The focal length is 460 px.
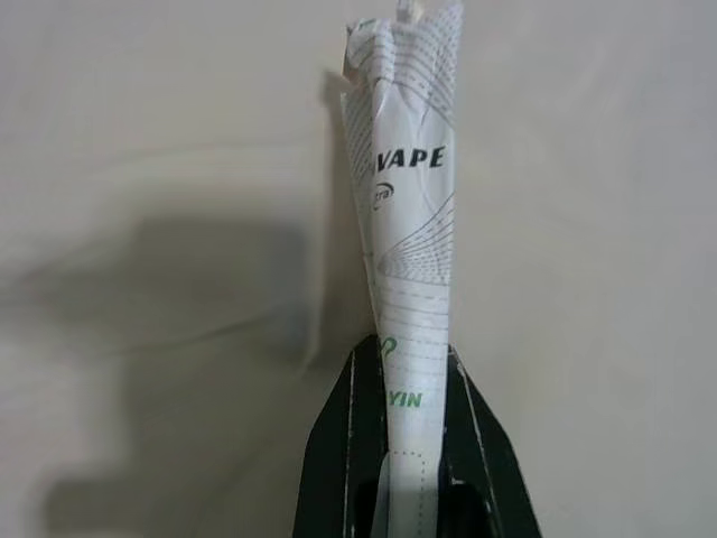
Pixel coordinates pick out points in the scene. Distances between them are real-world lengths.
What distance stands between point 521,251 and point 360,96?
5.3 centimetres

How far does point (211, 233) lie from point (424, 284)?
0.159 feet

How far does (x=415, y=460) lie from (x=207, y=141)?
78mm

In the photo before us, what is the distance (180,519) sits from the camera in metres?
0.086

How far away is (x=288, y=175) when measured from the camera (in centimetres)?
10.3

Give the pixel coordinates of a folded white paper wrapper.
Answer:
[409, 202]

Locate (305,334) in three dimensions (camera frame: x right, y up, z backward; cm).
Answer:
(-1.2, -1.4, -9.8)

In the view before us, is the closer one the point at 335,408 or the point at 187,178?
the point at 335,408

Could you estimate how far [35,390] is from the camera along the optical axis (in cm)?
8.7

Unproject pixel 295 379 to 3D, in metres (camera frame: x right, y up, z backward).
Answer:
(-0.014, -0.023, -0.095)

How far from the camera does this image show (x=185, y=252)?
9.5cm

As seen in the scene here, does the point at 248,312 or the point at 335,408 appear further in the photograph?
the point at 248,312

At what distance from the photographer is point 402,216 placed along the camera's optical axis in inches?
3.07

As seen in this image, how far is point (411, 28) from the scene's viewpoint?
8.4cm

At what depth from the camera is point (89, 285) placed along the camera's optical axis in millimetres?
91

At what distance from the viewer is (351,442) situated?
68 mm

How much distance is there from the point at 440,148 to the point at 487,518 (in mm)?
59
